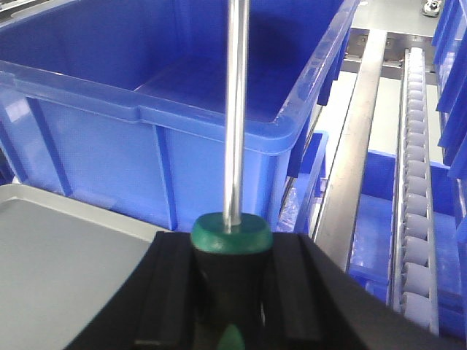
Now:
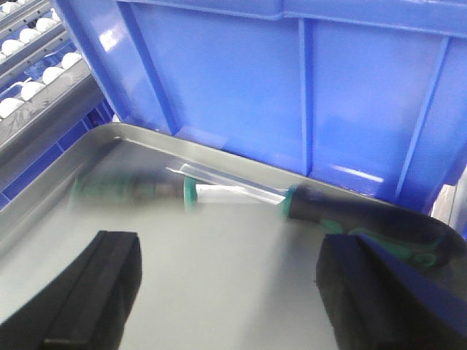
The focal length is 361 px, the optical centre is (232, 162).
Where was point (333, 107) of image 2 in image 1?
[185, 182]
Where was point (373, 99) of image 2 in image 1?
[207, 179]
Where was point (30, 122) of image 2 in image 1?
out of view
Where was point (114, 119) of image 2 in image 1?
[14, 181]
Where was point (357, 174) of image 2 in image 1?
hidden
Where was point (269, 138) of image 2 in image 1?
[145, 202]
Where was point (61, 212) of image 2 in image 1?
out of view
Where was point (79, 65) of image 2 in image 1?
out of view
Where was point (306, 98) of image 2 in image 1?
[166, 175]
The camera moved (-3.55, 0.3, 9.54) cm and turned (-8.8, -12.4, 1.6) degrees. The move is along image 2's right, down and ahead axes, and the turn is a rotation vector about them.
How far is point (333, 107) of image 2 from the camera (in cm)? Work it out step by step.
Same point in image 1: (185, 182)
Lens distortion: small
Without the rotation = (185, 182) rotated by (8.8, 12.4, -1.6) degrees = (263, 126)
Parallax in x = 263 - 333 = -70 px
Pixels from centre = 263 - 232 = 31 px
Depth = (focal length * move right - pixels from centre * move ahead) / parallax = (361 * (-3.55) - 31 * 9.54) / (-70) = (-1281.55 - 295.74) / (-70) = -1577.29 / (-70) = 22.5 cm
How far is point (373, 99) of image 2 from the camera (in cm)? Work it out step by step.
Same point in image 1: (207, 179)
Lens distortion: small
Without the rotation = (207, 179) rotated by (8.8, 12.4, -1.6) degrees = (285, 123)
Parallax in x = 285 - 373 = -88 px
Pixels from centre = 285 - 232 = 53 px
Depth = (focal length * move right - pixels from centre * move ahead) / parallax = (361 * (-3.55) - 53 * 9.54) / (-88) = (-1281.55 - 505.62) / (-88) = -1787.17 / (-88) = 20.3 cm
